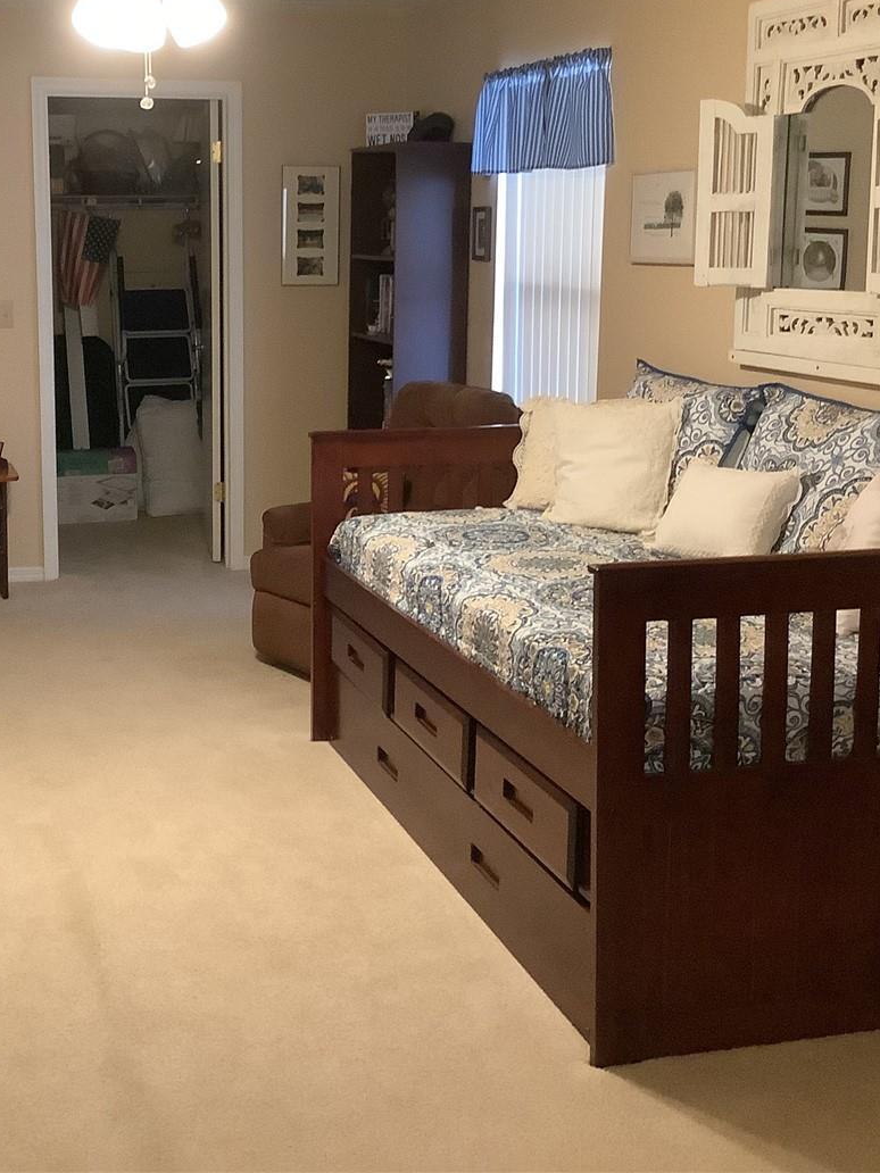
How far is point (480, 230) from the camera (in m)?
6.153
